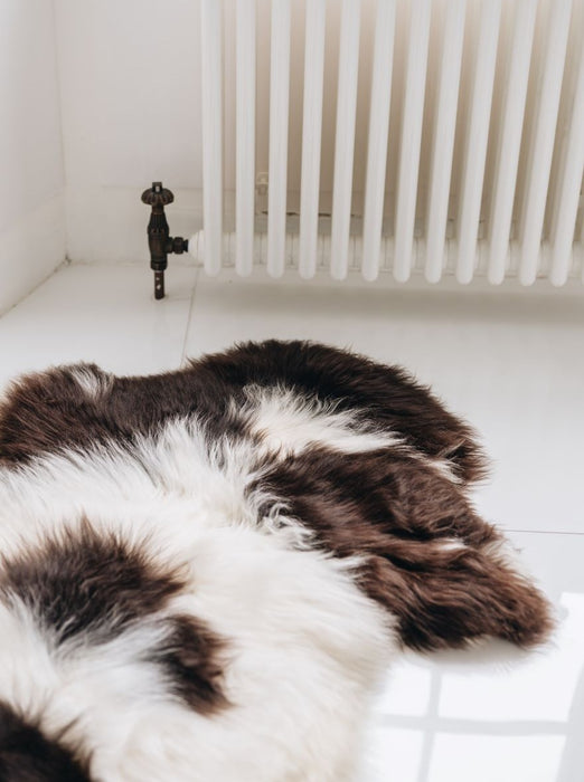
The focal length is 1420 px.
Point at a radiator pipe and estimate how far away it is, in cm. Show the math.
Location: (160, 235)
Edge pixels: (158, 182), (163, 297)
Size in the image = sqrt((163 - 158)^2 + (297 - 182)^2) = 115 px
Real size: about 17.0 cm
Distance = focal length * real size / size in the image = 1420 * 17.0 / 115 = 209.9 cm
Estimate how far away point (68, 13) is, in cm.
213.1
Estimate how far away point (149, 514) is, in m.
1.47
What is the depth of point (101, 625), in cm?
132.0
